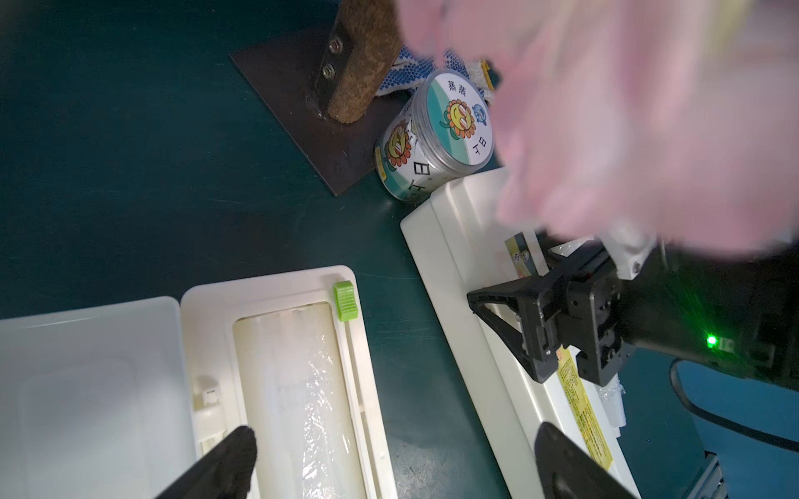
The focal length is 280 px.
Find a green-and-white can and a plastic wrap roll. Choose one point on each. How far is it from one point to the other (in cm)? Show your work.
Green-and-white can: pixel (436, 142), depth ≈ 21.6 cm
Plastic wrap roll: pixel (298, 389), depth ≈ 16.1 cm
Offset in the image plane ≈ 17.9 cm
Depth offset = 21.6 − 16.1 = 5.5 cm
Straight-line distance = √(offset in the image plane² + depth offset²) = √(17.9² + 5.5²) = 18.7 cm
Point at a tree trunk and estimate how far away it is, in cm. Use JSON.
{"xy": [359, 60], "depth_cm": 20.8}
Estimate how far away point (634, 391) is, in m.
0.443
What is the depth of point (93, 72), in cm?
19.3
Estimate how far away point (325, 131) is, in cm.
26.5
